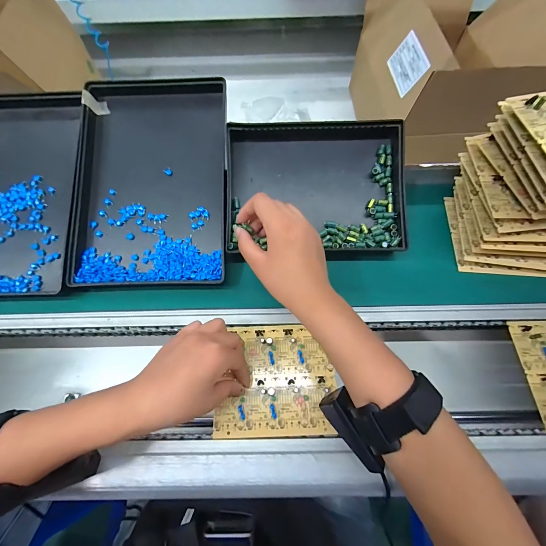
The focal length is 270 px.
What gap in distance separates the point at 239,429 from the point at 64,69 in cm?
73.7

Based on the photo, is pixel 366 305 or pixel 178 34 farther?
pixel 178 34

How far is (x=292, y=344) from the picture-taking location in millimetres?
334

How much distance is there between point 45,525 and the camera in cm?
52.8

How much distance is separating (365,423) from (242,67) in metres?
0.817

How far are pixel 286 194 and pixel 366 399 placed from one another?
10.66 inches

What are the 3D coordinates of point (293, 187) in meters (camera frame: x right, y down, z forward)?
(0.029, -0.120, 0.382)

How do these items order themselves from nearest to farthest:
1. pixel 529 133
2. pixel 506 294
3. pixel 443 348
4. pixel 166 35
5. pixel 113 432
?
1. pixel 113 432
2. pixel 529 133
3. pixel 506 294
4. pixel 443 348
5. pixel 166 35

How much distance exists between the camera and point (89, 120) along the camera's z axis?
38.1 cm

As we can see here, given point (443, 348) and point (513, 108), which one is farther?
point (443, 348)

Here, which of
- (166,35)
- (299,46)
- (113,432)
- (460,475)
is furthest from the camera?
(299,46)

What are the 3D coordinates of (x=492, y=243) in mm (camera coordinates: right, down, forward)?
(262, -35, 328)

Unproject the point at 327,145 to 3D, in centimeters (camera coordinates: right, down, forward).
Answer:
(7.6, -17.7, 38.2)

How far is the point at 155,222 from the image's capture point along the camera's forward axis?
1.206ft

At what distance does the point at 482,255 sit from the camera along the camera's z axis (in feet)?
1.145

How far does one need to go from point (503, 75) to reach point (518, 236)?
8.44 inches

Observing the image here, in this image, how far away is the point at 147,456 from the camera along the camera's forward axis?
27.6cm

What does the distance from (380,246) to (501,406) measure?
28.0 centimetres

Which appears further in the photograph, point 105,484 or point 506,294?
point 506,294

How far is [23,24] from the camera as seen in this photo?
0.465m

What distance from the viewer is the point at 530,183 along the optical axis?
27.9 cm

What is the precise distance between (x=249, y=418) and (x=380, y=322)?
19.2 cm

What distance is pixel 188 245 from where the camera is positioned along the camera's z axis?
1.182 ft
